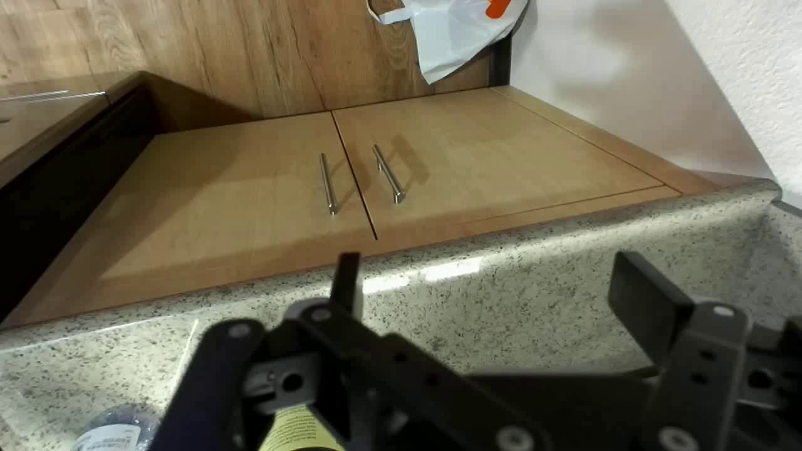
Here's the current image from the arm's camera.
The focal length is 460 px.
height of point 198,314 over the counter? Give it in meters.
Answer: 0.000m
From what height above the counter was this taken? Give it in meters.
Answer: 0.380m
